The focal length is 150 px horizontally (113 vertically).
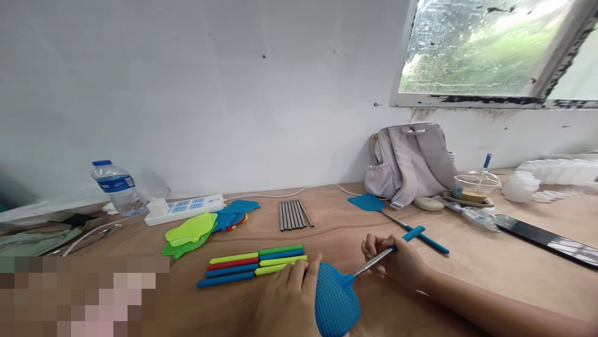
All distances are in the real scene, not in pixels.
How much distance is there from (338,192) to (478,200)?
0.427 m

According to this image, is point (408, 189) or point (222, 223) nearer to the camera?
point (222, 223)

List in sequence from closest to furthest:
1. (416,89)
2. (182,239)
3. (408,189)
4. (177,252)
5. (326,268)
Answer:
(326,268)
(177,252)
(182,239)
(408,189)
(416,89)

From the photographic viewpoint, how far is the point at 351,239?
357 mm

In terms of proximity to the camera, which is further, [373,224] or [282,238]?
[373,224]

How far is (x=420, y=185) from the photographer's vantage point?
556 millimetres

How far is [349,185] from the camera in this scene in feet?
2.224

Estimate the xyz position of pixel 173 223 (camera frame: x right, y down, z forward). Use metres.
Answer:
(-0.384, 0.207, 0.441)

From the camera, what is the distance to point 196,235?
0.370 m

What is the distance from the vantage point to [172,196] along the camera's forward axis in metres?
0.581

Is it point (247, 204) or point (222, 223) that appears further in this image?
point (247, 204)

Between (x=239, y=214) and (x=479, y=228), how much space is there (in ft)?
2.189

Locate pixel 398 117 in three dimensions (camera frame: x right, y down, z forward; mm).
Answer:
(403, -293, 629)

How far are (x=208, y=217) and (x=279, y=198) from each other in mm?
234

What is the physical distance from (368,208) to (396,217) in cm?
8.3

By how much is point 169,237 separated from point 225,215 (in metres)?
0.135

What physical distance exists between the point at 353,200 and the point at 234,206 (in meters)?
0.418

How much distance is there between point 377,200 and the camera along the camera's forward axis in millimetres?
531

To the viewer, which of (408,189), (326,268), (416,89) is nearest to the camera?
(326,268)

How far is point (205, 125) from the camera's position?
1.616 ft

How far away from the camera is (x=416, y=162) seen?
564mm

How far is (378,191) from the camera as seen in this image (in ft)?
1.765

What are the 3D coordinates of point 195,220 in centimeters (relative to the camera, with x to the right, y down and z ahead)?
(-31.5, 19.5, 43.4)
